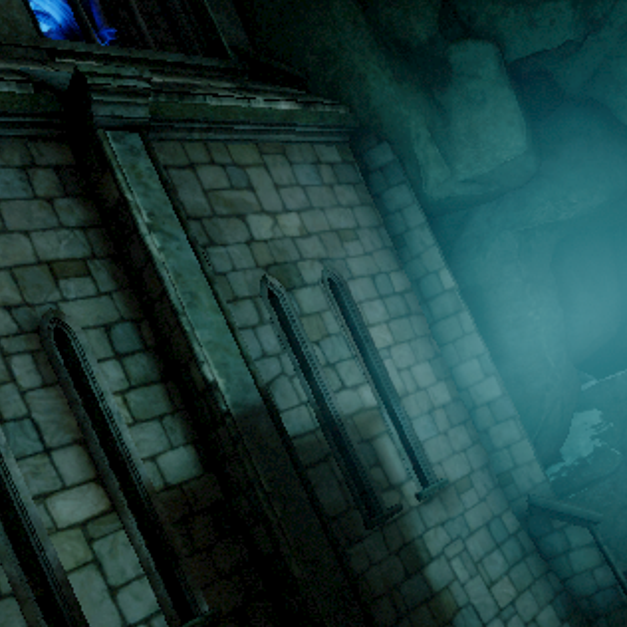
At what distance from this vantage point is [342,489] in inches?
271

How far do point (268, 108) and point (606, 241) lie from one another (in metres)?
6.98

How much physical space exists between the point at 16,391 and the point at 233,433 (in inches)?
71.7

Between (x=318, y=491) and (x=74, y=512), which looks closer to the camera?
(x=74, y=512)

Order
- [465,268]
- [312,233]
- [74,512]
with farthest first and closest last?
[465,268]
[312,233]
[74,512]

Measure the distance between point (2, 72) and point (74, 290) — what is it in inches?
92.4

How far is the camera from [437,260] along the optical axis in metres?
9.08

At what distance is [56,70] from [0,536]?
4.97 m

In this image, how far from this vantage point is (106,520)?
545cm

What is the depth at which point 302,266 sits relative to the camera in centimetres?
809

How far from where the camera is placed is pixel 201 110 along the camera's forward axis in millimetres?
8020

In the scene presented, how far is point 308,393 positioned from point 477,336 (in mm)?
2869

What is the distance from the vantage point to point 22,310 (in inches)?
236

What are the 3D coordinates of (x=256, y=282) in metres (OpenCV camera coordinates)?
(-0.61, -0.29, 7.58)

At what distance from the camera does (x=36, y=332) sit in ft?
19.6

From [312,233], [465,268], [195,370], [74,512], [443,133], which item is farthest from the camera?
[465,268]

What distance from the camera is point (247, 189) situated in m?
8.16

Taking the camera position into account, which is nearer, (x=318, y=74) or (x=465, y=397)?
(x=465, y=397)

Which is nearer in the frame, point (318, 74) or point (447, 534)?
point (447, 534)

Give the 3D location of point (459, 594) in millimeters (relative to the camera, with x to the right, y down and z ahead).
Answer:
(1751, 3369, 7020)

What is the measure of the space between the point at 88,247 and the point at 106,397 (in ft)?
5.09

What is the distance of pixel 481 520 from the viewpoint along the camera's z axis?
7.81 metres

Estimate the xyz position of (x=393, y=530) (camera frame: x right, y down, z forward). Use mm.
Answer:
(936, 2530, 6991)
